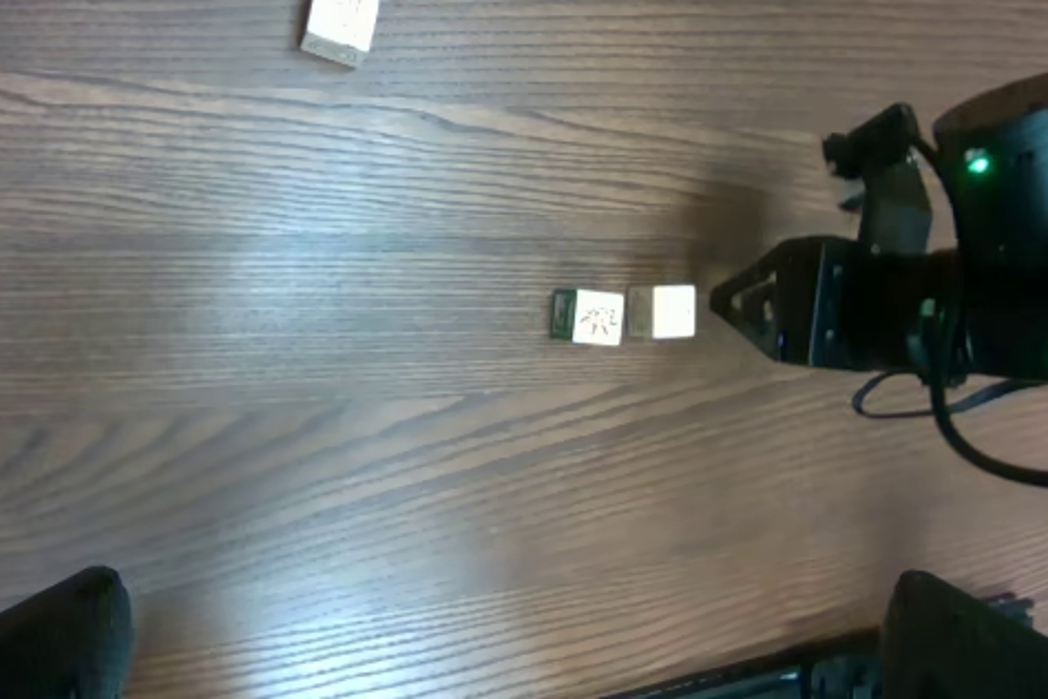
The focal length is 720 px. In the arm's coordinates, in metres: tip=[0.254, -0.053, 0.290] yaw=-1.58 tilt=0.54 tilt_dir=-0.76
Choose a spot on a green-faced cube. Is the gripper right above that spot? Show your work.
Green-faced cube: at (589, 310)
Spot straight below the gripper: (275, 379)
Offset right in the image ~ 0.167 m
Offset up in the image ~ 0.036 m
Image right, in the arm's axes = (cos(yaw), sin(yaw)) = (cos(-1.58), sin(-1.58)) = (-0.009, -1.000)
Image up, in the arm's axes = (-sin(yaw), cos(yaw)) = (1.000, -0.009)
Move = offset right * image right + offset up * image up = 0.167 * (-0.009, -1.000) + 0.036 * (1.000, -0.009) = (0.034, -0.167) m
Target = tip + move = (0.254, -0.053) + (0.034, -0.167) = (0.288, -0.220) m
Distance to move = sqrt(0.034**2 + (-0.167)**2) = 0.170 m
Lined up (within 0.02 m)? 0.170 >= 0.02, so no
